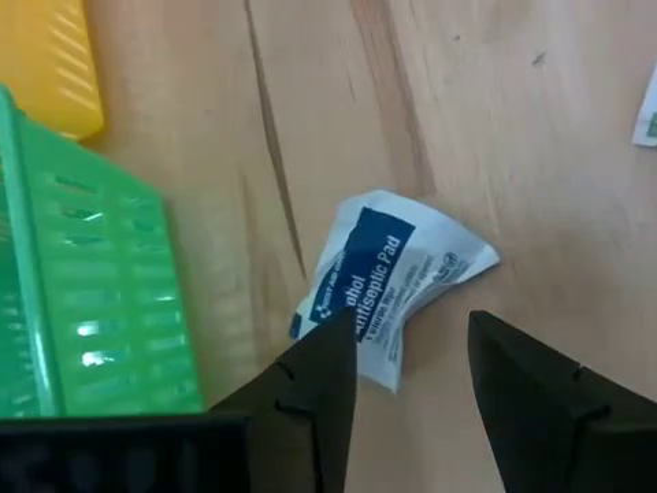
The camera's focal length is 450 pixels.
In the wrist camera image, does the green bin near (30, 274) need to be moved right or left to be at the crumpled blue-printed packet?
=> right
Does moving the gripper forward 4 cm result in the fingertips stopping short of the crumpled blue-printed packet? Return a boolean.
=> false
